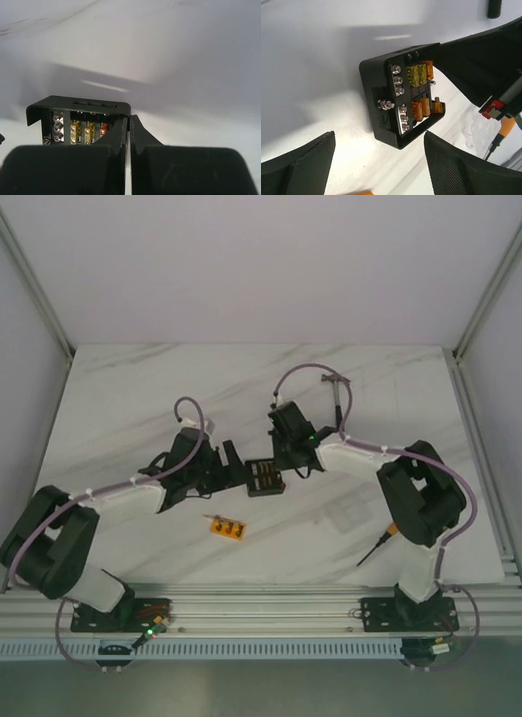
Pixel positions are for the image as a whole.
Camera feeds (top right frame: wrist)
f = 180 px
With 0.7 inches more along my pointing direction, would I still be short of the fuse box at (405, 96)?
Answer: Yes
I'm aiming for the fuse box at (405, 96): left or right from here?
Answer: right
